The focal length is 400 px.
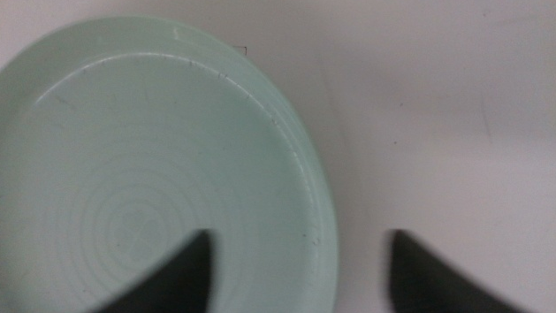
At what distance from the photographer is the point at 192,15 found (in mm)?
180

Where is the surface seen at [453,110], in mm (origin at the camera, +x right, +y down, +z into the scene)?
(68, -18, 156)

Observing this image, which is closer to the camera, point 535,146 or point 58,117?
point 535,146

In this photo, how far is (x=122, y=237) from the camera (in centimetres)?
17.9

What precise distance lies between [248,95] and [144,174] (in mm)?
59

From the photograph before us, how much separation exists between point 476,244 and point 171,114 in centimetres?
13.6

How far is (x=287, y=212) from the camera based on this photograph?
166 millimetres

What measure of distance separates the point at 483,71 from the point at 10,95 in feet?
0.703

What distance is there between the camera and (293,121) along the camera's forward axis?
0.168m

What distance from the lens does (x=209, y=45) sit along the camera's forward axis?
17.7 cm

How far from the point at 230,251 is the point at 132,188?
96 mm

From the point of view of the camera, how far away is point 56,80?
19.0cm

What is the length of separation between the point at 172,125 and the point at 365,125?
8.4cm

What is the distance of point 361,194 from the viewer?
0.161m

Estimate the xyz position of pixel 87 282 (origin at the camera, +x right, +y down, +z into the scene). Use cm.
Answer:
(-8.7, 5.7, 18.1)

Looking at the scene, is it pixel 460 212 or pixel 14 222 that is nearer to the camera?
pixel 460 212

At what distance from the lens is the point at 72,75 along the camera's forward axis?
0.188m

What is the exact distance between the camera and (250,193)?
169 mm

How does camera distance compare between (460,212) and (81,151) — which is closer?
(460,212)

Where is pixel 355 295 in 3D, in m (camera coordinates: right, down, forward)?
(0.031, 0.055, 0.160)
